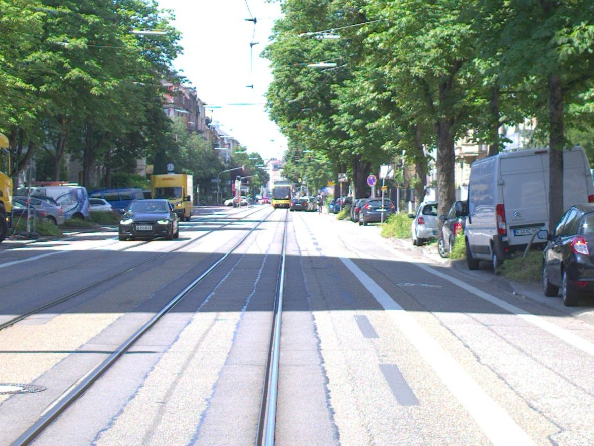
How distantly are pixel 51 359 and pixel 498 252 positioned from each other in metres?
21.7

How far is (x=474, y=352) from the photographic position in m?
17.0

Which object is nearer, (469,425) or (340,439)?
(340,439)

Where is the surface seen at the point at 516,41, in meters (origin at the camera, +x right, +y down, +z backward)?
(4.02, -3.30, -31.49)

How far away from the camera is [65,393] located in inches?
511

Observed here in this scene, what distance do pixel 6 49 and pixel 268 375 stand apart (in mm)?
47514

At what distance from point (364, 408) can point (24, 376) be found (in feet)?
10.8

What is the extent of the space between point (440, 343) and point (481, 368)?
2251mm

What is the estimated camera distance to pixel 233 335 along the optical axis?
18.2 metres

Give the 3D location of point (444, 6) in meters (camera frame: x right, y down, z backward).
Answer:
(3.54, -5.17, -41.46)

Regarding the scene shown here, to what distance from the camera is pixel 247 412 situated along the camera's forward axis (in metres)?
12.0

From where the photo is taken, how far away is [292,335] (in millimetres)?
18491

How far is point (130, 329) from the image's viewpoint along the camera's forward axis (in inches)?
744

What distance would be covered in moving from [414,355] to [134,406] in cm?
458

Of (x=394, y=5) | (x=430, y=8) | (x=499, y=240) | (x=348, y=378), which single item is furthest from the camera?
(x=394, y=5)

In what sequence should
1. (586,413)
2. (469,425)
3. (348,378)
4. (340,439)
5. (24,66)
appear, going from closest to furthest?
(340,439) < (469,425) < (586,413) < (348,378) < (24,66)

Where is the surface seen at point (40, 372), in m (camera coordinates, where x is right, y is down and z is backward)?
(-2.15, 1.24, -14.43)

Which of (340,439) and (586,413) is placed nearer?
(340,439)

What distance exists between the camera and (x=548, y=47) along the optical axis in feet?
97.0

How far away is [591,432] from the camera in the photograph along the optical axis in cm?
1132

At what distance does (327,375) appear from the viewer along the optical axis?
14414 mm

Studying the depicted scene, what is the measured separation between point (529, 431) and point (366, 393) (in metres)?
2.14

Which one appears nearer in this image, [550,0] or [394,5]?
[550,0]
